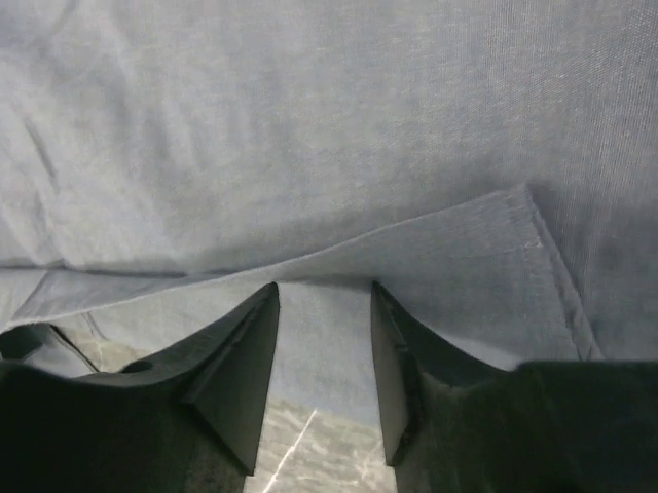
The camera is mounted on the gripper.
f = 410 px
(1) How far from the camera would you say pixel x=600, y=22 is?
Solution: The camera is 3.7 in from pixel x=600, y=22.
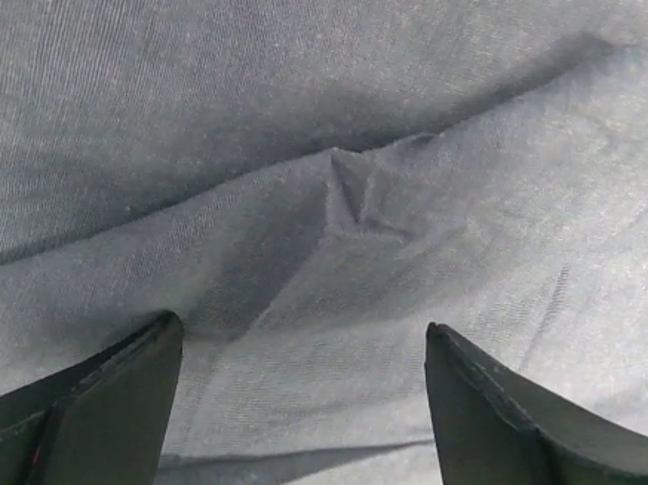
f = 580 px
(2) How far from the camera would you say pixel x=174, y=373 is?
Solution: The camera is 5.7 in from pixel x=174, y=373.
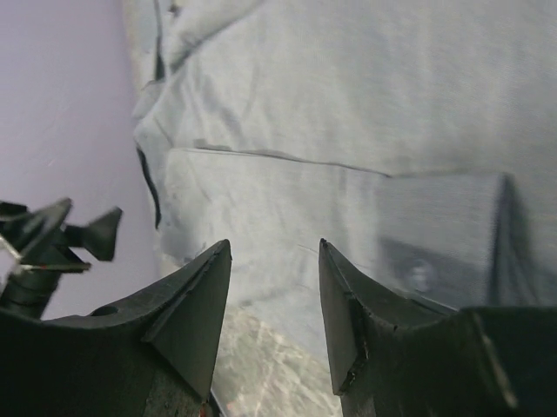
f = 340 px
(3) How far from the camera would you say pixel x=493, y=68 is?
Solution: The camera is 4.6 in from pixel x=493, y=68.
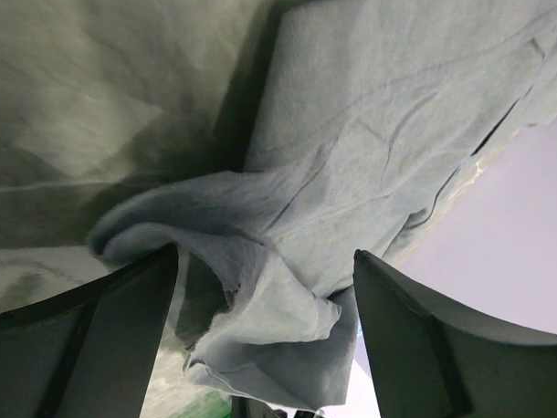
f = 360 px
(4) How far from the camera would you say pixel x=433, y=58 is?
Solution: The camera is 5.3 in from pixel x=433, y=58.
